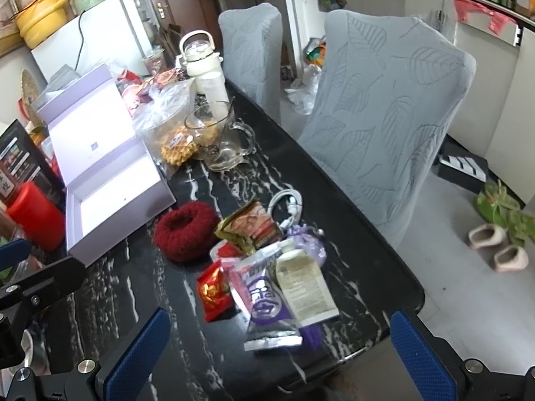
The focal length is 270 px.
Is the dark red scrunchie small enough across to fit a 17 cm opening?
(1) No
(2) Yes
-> 2
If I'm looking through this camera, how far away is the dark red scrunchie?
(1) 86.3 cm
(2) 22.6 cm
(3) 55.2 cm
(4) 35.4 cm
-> 4
